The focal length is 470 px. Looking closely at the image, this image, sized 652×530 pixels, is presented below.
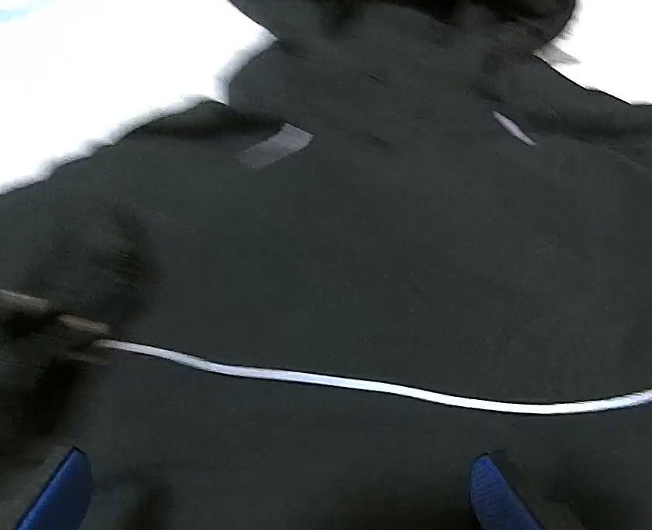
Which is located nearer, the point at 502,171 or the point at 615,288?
the point at 615,288

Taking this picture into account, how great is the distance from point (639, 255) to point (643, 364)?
5.6 cm

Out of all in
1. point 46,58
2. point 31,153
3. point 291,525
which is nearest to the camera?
point 291,525

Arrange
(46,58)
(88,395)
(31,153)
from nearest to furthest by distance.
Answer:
(88,395), (31,153), (46,58)

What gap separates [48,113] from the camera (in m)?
0.450

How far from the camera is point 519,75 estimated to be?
0.264 meters

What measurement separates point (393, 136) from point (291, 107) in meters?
0.064

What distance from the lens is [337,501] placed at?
0.128m

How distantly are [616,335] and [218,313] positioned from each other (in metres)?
0.155

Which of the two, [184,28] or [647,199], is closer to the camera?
[647,199]

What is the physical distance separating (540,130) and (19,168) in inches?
17.56

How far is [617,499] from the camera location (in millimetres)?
114

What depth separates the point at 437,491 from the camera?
12.7cm

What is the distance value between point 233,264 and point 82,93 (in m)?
0.389

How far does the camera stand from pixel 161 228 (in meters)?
0.218

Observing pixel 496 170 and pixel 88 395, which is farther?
pixel 496 170

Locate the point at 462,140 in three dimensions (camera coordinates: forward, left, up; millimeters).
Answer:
(242, -73, 67)

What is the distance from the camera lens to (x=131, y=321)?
18.0 centimetres

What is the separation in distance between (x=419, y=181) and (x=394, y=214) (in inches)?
1.03

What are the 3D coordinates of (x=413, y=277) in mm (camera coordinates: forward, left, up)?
(187, -35, -5)

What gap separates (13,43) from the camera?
0.668 meters

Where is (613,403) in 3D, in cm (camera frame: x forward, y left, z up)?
(13.7, -10.0, -4.4)

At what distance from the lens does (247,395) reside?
0.520ft
